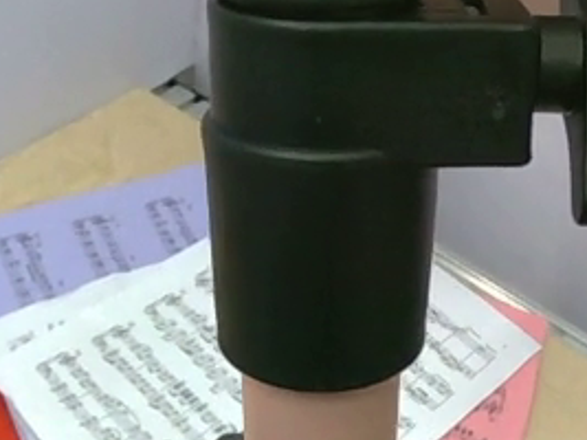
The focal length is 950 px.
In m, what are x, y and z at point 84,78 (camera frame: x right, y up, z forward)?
(-0.157, 0.106, 0.751)

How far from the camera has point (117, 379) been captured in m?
0.574

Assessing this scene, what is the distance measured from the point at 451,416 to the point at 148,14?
1.319ft

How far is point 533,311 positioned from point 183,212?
266mm

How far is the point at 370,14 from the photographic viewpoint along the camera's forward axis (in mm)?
89

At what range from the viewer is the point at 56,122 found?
0.751m

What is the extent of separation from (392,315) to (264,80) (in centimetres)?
2.8

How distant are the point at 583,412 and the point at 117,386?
11.83 inches

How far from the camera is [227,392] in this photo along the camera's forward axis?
57.9cm

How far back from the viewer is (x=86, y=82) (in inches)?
29.78

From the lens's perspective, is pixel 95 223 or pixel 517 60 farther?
pixel 95 223

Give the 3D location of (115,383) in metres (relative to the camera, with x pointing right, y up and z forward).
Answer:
(-0.105, -0.099, 0.572)

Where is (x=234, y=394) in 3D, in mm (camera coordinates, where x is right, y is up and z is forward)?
(-35, -107, 579)

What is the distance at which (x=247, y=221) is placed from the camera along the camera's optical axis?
9.7 centimetres

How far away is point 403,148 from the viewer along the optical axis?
9.1 centimetres

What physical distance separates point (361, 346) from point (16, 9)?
616 millimetres

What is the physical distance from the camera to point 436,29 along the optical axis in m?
0.087

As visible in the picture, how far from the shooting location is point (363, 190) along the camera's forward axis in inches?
3.64
